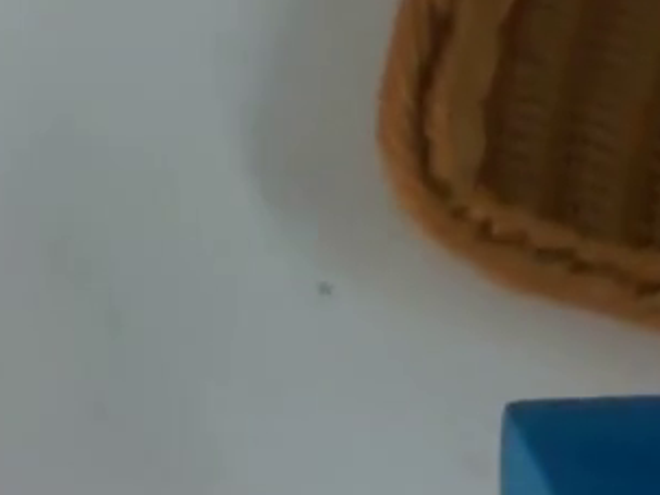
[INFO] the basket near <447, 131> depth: 12 in.
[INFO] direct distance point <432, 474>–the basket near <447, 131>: 4 in.
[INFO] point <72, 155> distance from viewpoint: 14 in.
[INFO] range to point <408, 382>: 14 in.
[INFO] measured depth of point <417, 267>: 14 in.
